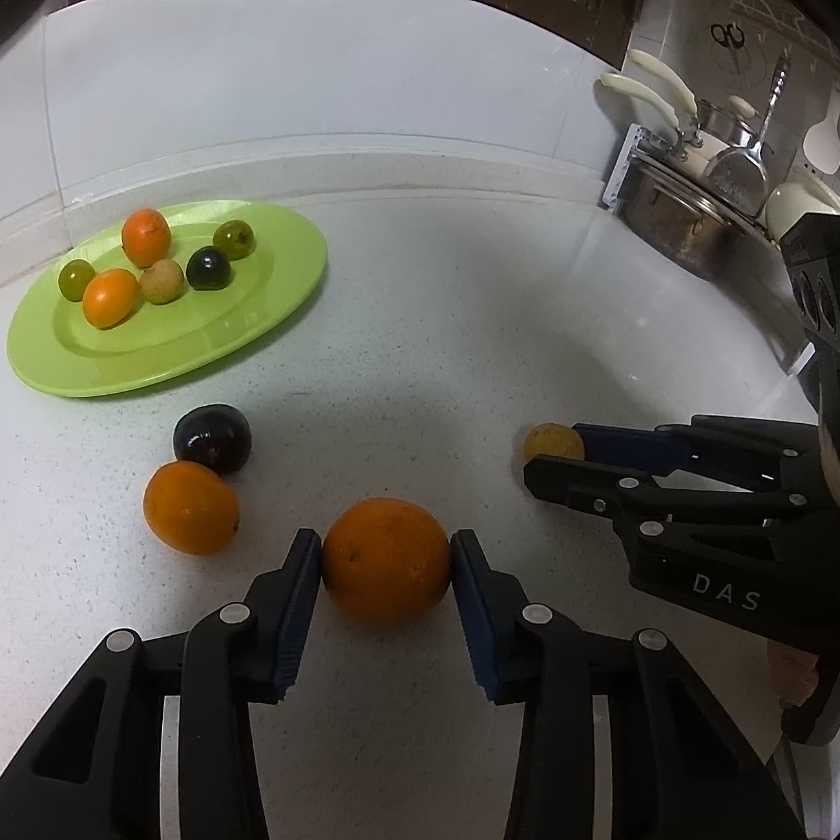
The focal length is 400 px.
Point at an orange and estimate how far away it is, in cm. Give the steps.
Location: (384, 552)
Edges: (322, 562), (449, 562)
Apparent size = 449 - 322 = 127 px
True size ~ 3.6 cm
Distance from the camera = focal length * true size / apparent size = 400 * 3.6 / 127 = 11.3 cm
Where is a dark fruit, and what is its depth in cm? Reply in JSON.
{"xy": [212, 435], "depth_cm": 13.4}
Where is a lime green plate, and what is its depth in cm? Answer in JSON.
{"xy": [57, 351], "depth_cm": 16.3}
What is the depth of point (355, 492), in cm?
15.4
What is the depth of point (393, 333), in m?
0.215
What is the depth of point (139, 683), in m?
0.055
